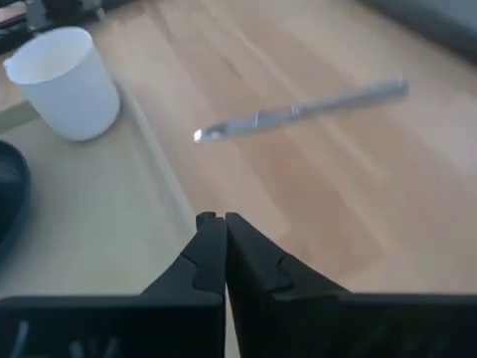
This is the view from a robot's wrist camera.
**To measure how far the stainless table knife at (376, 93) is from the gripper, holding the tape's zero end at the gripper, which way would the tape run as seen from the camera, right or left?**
right

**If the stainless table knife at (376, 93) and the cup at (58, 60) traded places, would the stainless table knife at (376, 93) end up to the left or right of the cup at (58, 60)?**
left

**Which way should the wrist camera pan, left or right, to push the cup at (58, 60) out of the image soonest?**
right

